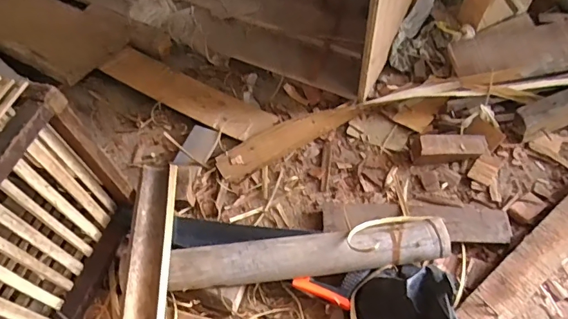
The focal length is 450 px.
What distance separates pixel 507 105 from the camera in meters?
0.917

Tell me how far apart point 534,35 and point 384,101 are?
1.193 ft

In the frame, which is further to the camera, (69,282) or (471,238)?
(471,238)

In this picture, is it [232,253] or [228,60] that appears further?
[228,60]

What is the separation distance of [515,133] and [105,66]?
86.7cm

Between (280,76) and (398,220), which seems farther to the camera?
(280,76)

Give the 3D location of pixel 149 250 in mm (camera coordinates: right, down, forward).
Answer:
(-210, 143, 713)

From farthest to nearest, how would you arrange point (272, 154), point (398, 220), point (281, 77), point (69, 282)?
point (281, 77) → point (272, 154) → point (398, 220) → point (69, 282)

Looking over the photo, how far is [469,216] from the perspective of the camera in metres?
0.789

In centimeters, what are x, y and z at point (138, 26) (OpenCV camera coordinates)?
(-34.0, -31.0, 106.0)

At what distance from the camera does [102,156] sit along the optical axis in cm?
66.1

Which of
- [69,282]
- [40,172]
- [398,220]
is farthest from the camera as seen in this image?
[398,220]

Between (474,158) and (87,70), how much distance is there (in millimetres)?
828

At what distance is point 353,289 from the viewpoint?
71.5cm

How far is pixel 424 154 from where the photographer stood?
0.862 meters

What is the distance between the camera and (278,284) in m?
0.754

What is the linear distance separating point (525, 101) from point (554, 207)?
22.7cm

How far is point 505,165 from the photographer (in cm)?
87.8

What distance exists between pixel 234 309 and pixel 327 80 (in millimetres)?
500

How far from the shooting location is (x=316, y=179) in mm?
877

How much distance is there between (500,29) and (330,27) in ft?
1.217

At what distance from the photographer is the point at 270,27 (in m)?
1.058

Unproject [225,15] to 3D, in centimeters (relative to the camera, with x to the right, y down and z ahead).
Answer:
(-13.9, -34.5, 108.6)
